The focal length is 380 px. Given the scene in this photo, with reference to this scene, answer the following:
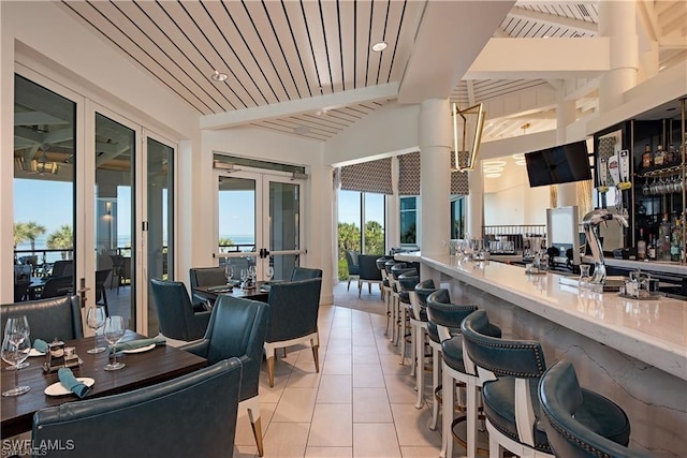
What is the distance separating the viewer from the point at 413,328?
3.33 m

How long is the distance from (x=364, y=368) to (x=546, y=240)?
220cm

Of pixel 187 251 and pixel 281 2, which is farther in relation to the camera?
pixel 187 251

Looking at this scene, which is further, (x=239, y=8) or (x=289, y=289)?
(x=289, y=289)

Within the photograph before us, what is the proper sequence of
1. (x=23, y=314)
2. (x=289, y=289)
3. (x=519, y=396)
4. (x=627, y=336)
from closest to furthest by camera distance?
(x=627, y=336), (x=519, y=396), (x=23, y=314), (x=289, y=289)

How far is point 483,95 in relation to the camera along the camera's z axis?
8.03 meters

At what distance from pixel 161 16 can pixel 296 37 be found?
3.63ft

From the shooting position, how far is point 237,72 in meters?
4.12

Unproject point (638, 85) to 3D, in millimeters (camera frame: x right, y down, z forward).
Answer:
(3557, -1736, 4578)

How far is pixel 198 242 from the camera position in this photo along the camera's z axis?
5609mm

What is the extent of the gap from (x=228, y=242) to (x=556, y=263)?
4819mm

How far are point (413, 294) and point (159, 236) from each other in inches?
137

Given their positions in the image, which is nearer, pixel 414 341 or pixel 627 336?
pixel 627 336

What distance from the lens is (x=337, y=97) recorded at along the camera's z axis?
4.91m

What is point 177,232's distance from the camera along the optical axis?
541 centimetres

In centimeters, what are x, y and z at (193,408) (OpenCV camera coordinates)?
(-47, 56, 119)

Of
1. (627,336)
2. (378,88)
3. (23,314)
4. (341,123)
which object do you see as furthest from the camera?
(341,123)

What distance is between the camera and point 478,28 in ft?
9.35

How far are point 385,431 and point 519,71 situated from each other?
159 inches

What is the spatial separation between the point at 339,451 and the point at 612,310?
6.11 ft

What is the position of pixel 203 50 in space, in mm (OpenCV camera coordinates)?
(-1337, -1700, 3619)

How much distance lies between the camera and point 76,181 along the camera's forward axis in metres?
3.24

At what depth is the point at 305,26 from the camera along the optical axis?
10.6 feet
